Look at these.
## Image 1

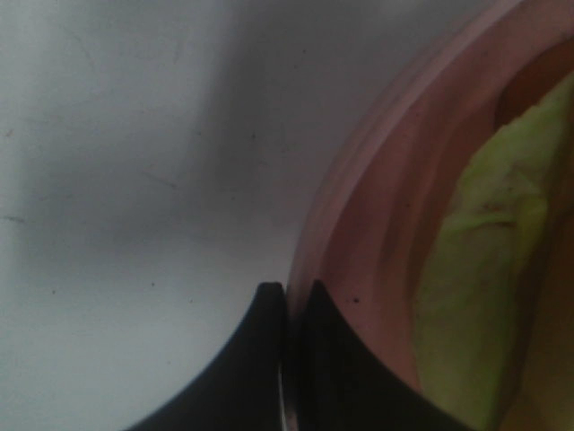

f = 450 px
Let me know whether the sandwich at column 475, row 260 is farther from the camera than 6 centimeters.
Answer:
Yep
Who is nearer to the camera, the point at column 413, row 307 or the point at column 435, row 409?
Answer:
It looks like the point at column 435, row 409 is nearer.
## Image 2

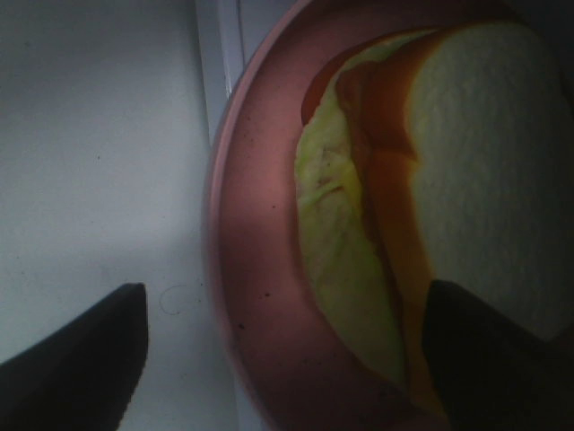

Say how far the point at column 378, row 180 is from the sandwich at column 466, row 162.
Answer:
Looks like 3.2 centimeters.
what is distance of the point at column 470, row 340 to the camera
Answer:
Depth: 9.7 centimeters.
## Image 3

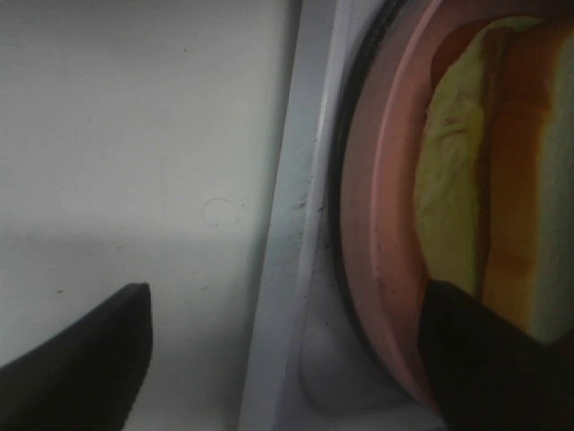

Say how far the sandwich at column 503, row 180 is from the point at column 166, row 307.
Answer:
They're about 15.4 centimeters apart.
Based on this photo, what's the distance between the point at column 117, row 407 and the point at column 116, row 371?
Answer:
Approximately 0.9 centimeters.
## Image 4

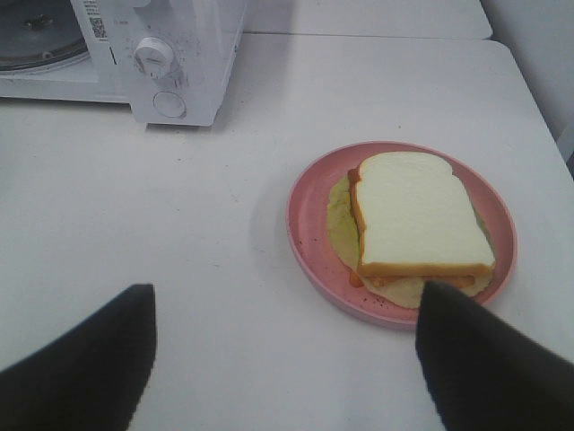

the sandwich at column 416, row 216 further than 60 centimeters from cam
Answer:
Nope
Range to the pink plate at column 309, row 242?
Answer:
Its depth is about 42.8 centimeters.
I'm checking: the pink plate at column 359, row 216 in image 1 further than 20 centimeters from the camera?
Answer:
Nope
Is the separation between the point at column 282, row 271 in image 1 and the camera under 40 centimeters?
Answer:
Yep
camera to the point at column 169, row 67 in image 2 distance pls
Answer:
Estimated at 21.5 centimeters.
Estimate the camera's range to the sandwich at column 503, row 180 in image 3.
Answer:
18.5 centimeters or so.
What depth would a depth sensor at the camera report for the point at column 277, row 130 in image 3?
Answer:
It's 22.4 centimeters away.
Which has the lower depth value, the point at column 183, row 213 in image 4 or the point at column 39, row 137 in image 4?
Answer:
Going with the point at column 183, row 213 in image 4.
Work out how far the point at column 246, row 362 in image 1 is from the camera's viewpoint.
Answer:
Roughly 7.8 centimeters.
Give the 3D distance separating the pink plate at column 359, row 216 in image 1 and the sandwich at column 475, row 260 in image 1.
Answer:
approx 3.7 centimeters
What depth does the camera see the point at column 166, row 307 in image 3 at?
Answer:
20.1 centimeters from the camera.
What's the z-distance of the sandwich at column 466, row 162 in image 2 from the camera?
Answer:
That's 16.2 centimeters.
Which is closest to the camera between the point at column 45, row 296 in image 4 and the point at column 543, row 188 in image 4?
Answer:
Pretty sure it's the point at column 45, row 296 in image 4.
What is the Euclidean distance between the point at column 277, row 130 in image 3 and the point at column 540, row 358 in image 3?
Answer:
Just about 16.4 centimeters.
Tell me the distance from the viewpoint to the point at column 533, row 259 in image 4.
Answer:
About 42.2 centimeters.
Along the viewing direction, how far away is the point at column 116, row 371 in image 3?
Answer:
Estimated at 9.6 centimeters.
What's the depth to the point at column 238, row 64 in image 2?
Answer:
18.3 centimeters, roughly.
